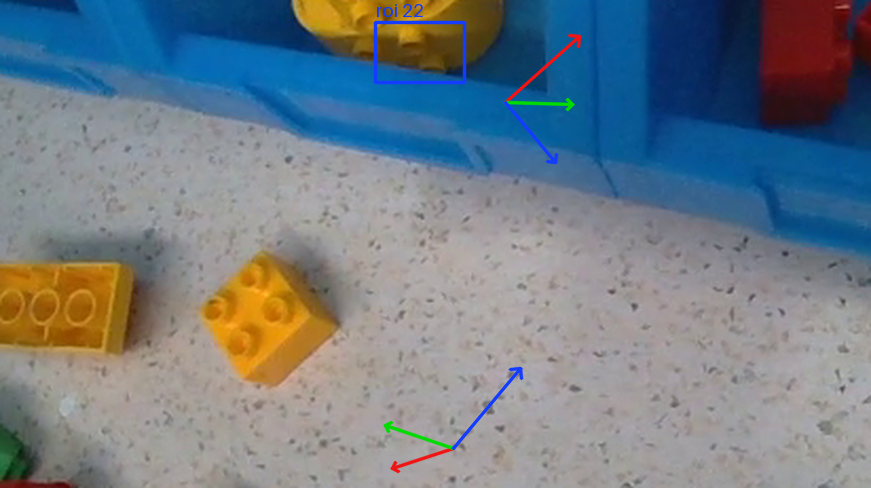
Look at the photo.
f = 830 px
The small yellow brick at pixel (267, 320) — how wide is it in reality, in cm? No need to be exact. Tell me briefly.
Around 3 cm, I'd say.
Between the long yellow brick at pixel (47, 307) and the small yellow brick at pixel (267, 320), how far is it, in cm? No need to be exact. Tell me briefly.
Looks like 10 cm.
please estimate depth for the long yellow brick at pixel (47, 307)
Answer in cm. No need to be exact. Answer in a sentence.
It's 30 cm away.
